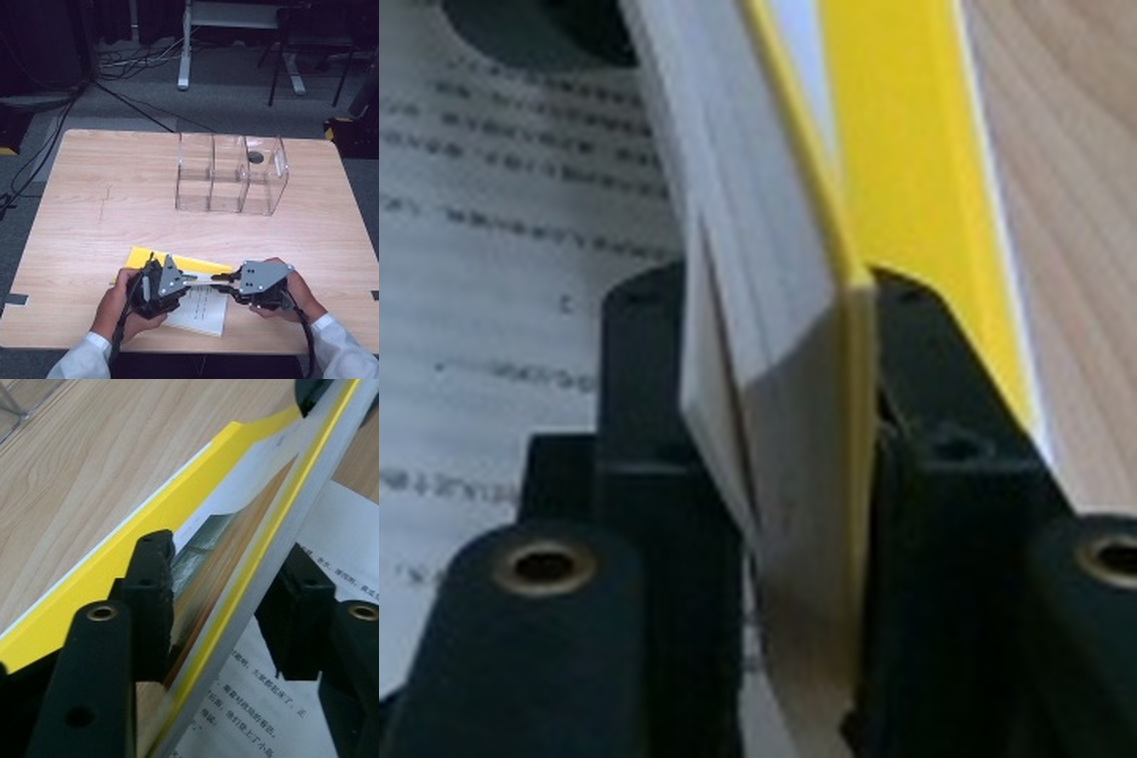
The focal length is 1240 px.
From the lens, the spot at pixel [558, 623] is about 66 millimetres away.
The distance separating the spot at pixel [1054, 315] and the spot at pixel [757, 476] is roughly 164 millimetres.
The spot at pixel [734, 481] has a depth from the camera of 81 millimetres.
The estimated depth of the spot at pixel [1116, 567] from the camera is 74 millimetres.
